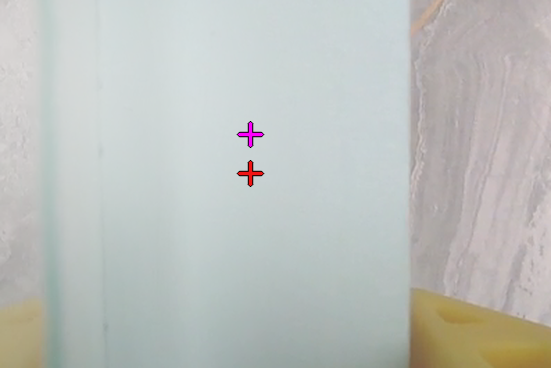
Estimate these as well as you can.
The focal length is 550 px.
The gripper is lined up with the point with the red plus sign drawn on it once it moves 0.2 centimeters right and 3.4 centimeters up.
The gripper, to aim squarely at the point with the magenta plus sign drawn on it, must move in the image up.
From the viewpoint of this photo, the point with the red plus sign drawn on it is 7.3 centimeters away.
